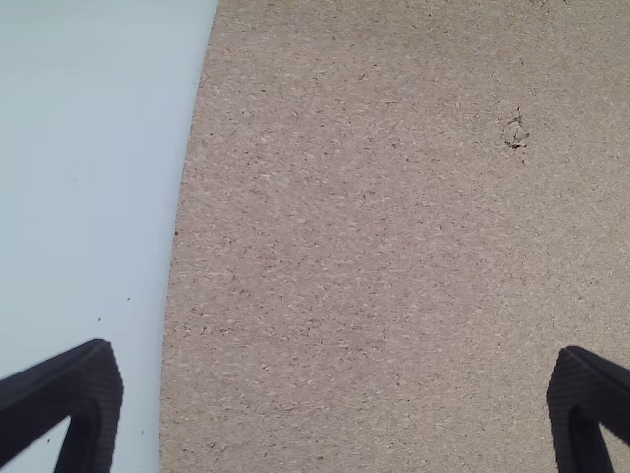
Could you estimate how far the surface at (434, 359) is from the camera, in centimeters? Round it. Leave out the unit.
19

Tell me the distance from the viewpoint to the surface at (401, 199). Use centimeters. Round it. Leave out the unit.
19

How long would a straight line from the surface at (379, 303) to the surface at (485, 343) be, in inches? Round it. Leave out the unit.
2

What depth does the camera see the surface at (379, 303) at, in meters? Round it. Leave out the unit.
0.19

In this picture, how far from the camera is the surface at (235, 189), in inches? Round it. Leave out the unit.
7

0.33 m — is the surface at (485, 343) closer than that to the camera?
Yes.

